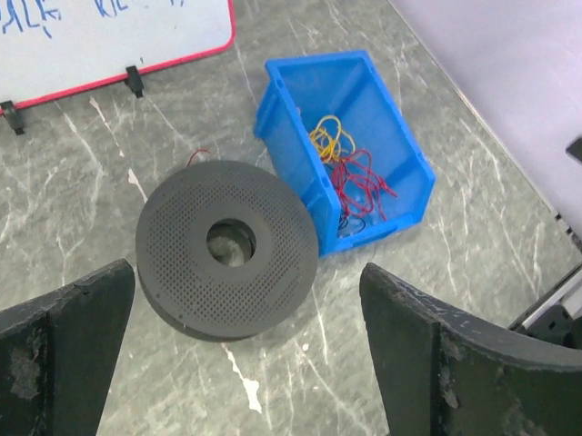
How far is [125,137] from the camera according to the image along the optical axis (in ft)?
1.628

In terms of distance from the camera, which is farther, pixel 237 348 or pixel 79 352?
pixel 237 348

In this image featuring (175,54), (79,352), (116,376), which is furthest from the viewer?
(175,54)

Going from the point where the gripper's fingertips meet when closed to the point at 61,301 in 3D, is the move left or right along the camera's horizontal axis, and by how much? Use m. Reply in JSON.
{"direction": "left", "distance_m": 0.041}

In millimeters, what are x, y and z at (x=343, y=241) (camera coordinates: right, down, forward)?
(61, 28, 475)

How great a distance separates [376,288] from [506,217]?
63.0cm

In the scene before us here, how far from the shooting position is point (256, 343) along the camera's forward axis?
0.454 meters

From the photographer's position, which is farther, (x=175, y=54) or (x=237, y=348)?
(x=175, y=54)

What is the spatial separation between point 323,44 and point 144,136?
36.1 centimetres

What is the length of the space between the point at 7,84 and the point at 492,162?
0.734m

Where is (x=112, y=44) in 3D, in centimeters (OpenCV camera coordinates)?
(-22.2, -21.6, 47.0)

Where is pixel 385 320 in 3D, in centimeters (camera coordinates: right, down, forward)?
(2.8, 3.1, 11.9)

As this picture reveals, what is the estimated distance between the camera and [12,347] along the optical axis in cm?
7.2

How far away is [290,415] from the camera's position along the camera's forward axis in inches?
17.20

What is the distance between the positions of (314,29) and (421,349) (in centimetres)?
69.8

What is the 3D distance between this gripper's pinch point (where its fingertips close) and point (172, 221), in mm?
280

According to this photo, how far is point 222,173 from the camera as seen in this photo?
0.447 m

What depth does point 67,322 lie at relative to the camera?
9.4 centimetres

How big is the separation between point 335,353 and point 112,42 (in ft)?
1.549

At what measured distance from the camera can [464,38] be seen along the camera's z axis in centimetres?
76.6

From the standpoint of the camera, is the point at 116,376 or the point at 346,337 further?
the point at 346,337

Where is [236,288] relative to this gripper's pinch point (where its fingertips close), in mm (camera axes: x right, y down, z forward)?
(-39, 54, 255)

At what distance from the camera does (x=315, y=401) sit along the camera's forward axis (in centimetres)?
45.2

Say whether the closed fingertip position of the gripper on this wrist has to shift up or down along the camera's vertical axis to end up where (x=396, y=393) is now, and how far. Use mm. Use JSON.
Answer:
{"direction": "down", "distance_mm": 30}

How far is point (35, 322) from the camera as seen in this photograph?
81 millimetres

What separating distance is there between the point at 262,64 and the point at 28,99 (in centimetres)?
33.7

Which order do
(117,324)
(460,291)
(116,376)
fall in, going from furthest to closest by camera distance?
(460,291), (116,376), (117,324)
